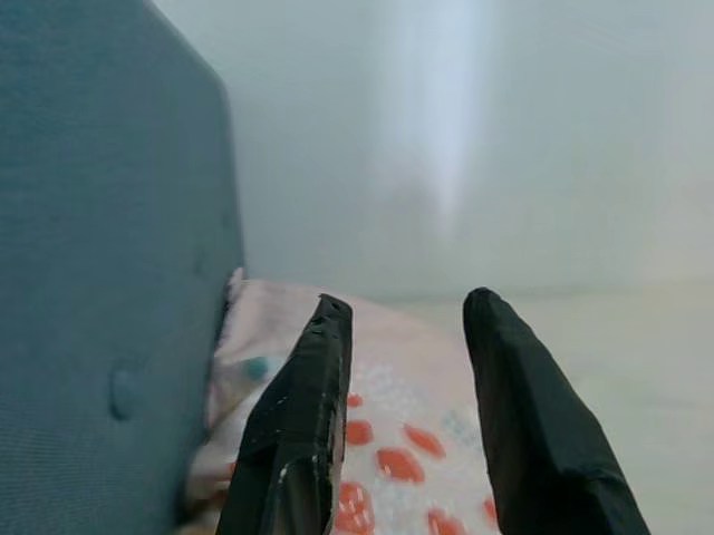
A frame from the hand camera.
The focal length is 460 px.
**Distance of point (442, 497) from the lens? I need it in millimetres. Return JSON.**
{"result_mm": 251}

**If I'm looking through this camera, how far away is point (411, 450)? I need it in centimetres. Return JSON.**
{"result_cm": 27.9}

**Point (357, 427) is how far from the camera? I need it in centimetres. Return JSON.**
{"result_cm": 29.2}

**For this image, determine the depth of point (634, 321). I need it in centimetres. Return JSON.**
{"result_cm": 88.0}

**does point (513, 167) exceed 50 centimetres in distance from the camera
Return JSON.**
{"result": true}

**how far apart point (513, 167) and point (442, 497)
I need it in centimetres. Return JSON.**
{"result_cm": 81.4}

